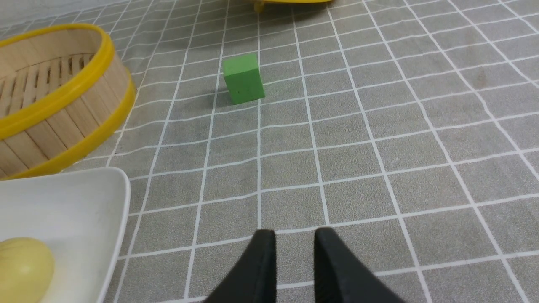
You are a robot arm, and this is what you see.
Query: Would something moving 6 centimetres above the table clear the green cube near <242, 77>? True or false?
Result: True
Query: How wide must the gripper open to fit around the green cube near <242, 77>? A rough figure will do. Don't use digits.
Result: Four centimetres
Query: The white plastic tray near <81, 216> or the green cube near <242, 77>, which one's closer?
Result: The white plastic tray
